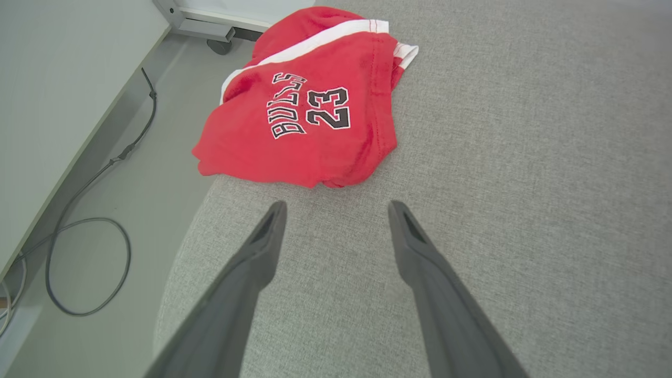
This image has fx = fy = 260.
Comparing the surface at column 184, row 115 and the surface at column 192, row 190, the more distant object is the surface at column 184, row 115.
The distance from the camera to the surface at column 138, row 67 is 67 cm.
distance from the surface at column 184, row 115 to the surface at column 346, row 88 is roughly 66 cm
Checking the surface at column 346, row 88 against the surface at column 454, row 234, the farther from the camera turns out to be the surface at column 346, row 88.
